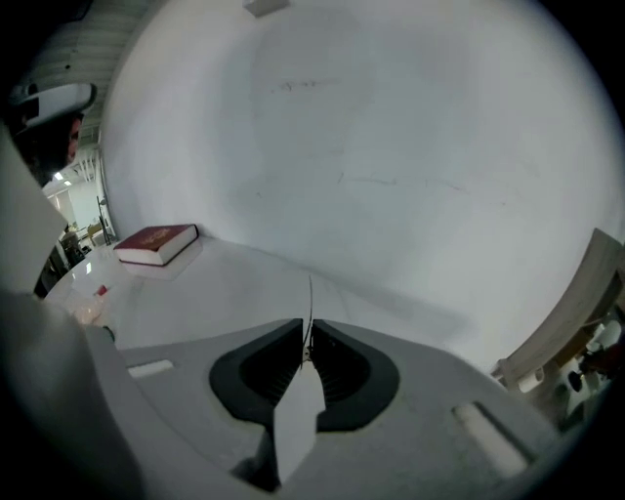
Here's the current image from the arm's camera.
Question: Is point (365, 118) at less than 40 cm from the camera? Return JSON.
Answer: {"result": true}

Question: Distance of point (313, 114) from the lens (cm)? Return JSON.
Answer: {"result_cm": 17.8}

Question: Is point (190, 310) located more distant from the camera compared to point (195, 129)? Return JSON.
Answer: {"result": false}

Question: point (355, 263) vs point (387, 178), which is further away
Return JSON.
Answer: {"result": "point (355, 263)"}

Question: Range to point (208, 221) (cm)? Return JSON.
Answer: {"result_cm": 34.7}

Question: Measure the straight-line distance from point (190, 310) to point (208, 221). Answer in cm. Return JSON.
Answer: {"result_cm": 25.4}

